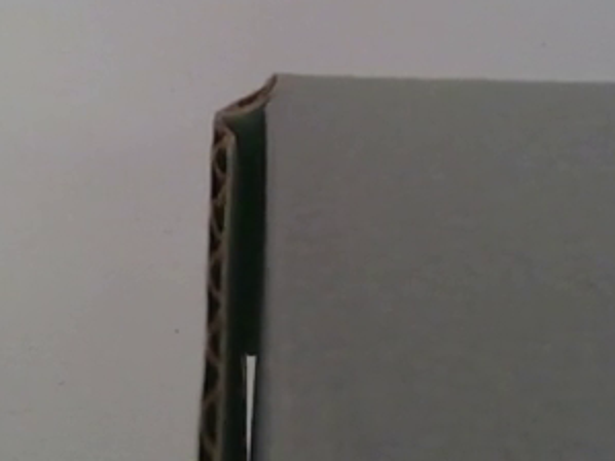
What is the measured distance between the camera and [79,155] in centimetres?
20.5

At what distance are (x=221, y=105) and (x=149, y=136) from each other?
0.02m

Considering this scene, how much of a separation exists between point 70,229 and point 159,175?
2.7 cm

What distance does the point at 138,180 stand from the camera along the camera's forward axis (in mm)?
207

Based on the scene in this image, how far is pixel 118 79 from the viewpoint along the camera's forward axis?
0.22 metres

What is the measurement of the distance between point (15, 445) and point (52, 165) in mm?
69

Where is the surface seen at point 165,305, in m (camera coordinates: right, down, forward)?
(-0.035, 0.018, 0.196)

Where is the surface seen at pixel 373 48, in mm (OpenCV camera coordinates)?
(20, -55, 245)

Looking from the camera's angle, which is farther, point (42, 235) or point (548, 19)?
point (548, 19)

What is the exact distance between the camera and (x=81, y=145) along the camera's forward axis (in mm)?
206

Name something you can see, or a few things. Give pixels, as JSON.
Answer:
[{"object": "sheet", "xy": [581, 389]}]

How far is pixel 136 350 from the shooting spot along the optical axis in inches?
7.48

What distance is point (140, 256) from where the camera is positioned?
199mm

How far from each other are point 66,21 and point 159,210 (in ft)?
0.20

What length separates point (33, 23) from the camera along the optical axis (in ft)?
0.71

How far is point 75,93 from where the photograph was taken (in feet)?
0.69
